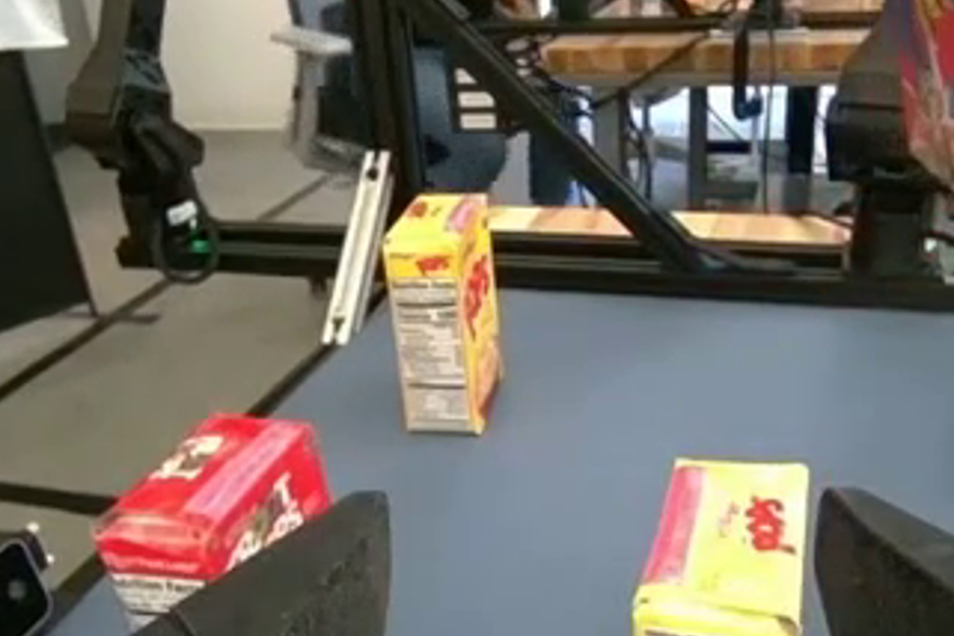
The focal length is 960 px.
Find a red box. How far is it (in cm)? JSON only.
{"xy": [233, 491], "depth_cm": 30.7}
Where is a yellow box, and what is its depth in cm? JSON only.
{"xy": [723, 586], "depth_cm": 24.8}
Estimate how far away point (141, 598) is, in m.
0.304
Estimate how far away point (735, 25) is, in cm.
166.4
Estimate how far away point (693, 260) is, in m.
0.703
